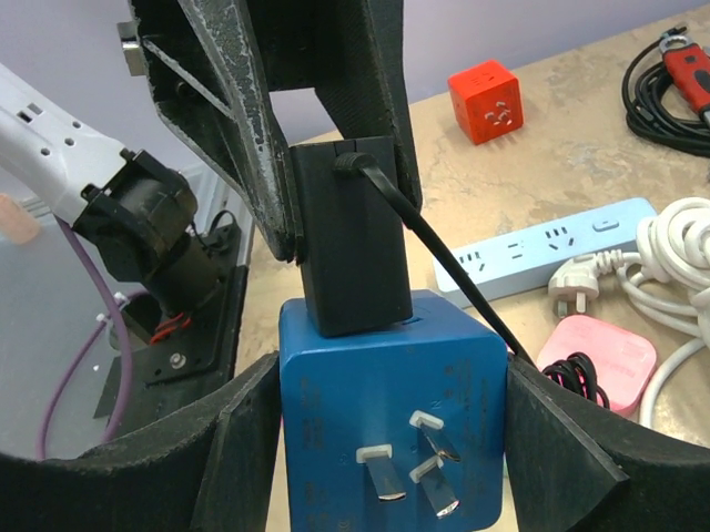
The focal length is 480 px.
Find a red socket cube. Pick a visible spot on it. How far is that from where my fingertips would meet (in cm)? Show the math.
Where the fingertips would meet: pixel (393, 358), depth ≈ 14.8 cm
Red socket cube: pixel (484, 102), depth ≈ 50.1 cm
Ahead = object depth − fingertip depth = 50.1 − 14.8 = 35.3 cm
Right of the fingertips ≈ 9.0 cm
Down from the fingertips ≈ -20.4 cm
Distance = √(ahead² + right² + down²) = √(35.3² + 9.0² + (-20.4)²) = 41.8 cm
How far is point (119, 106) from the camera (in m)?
0.63
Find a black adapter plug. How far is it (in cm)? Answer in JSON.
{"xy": [347, 238], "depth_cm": 11.9}
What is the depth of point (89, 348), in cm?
48.2
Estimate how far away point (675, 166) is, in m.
0.42
